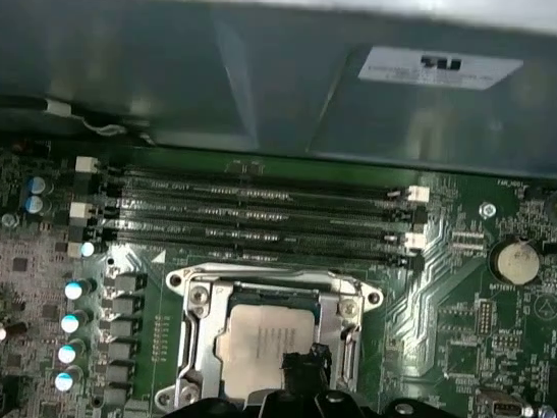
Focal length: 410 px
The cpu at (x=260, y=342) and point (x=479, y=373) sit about 0.11 metres from each other.
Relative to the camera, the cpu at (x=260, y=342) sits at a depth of 0.18 metres.
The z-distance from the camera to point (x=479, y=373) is 0.19 metres.
